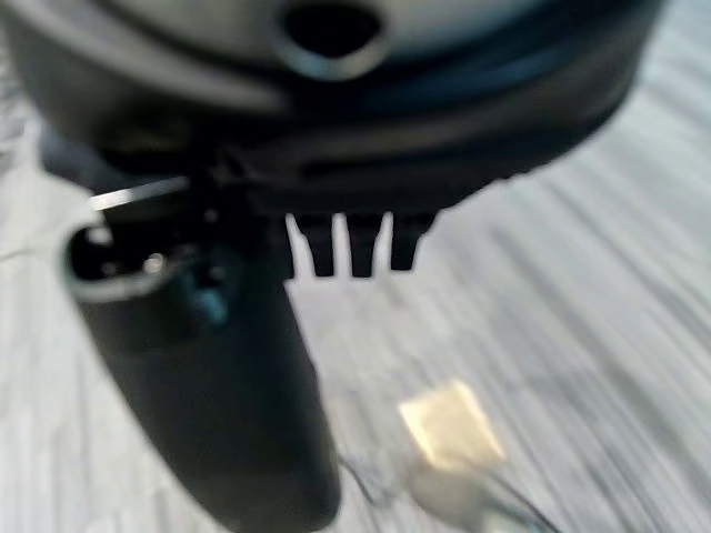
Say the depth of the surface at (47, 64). 4.6 cm
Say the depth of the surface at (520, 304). 66.9 cm
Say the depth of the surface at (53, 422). 89.5 cm
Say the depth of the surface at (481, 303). 67.8 cm
